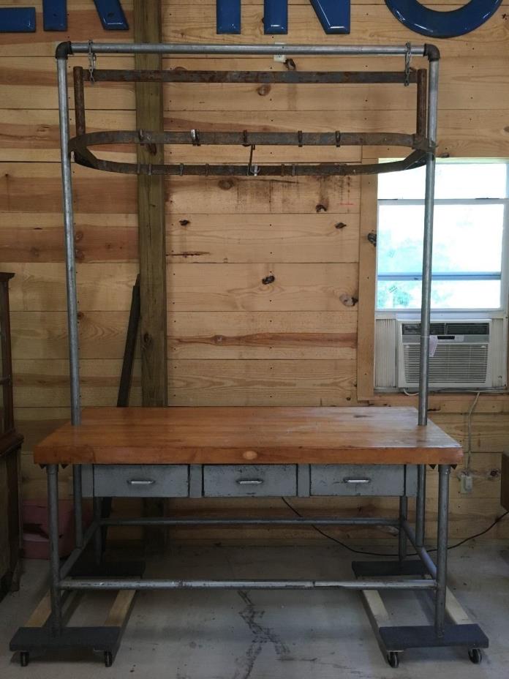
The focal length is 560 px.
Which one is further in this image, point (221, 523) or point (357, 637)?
point (221, 523)

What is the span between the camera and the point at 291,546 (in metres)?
2.80

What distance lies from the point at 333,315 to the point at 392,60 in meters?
1.20

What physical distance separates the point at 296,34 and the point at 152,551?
254cm

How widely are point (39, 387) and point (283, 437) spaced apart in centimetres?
141

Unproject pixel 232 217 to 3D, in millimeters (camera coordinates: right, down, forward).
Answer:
(-106, -579, 2672)

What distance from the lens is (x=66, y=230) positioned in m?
2.03

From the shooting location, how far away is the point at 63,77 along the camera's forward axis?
1.94 m

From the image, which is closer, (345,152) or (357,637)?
(357,637)

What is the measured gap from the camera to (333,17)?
257 cm

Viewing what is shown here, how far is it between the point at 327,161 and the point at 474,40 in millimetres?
863

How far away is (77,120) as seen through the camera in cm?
196

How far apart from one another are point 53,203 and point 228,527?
180 cm

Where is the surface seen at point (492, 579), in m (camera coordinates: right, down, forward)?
(1.07, 1.08, 2.52)

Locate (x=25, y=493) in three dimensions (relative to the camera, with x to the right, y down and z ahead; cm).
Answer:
(-114, 77, 280)

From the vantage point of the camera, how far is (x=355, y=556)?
271 centimetres

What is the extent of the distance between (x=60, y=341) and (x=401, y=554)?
6.12 ft

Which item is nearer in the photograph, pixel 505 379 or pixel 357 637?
pixel 357 637

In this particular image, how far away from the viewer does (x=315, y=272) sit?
2.70 m

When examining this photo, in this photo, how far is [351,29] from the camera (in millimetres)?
2594

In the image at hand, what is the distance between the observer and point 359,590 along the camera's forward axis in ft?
7.41
